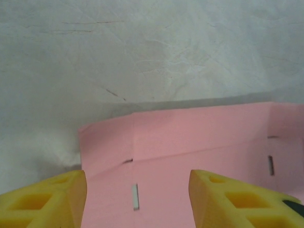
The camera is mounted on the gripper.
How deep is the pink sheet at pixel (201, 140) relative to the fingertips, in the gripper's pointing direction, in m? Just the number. 0.083
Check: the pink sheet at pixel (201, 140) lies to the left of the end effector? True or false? False
